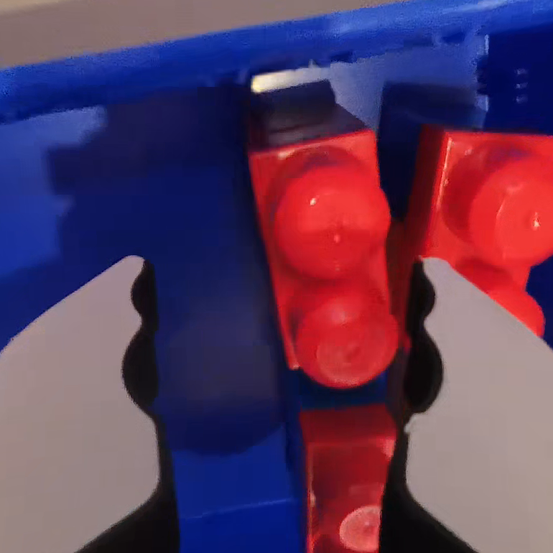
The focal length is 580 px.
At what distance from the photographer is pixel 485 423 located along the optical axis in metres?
0.081

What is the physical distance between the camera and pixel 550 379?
90mm

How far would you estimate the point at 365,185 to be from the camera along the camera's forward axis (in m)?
0.128

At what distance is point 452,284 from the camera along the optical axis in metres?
0.115

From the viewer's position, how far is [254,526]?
0.254 meters

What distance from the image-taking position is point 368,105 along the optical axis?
0.640ft

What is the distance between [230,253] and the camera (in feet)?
0.698
